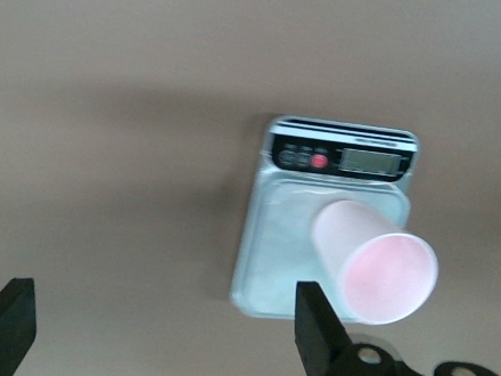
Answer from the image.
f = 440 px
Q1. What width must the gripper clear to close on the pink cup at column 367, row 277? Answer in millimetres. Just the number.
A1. 69

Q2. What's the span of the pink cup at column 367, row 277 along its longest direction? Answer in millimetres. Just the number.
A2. 98

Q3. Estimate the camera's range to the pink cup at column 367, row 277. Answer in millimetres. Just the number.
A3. 333

